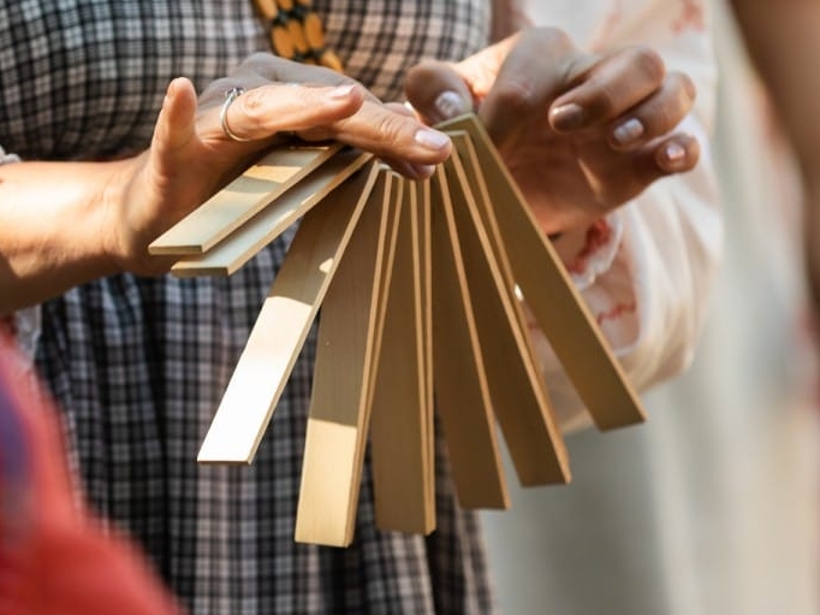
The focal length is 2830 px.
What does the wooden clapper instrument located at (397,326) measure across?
0.22 meters
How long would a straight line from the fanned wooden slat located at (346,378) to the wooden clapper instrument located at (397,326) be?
0.09 meters
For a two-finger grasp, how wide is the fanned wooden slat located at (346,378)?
0.03 meters
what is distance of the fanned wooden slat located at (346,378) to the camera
1.35 meters
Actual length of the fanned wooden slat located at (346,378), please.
0.18 meters
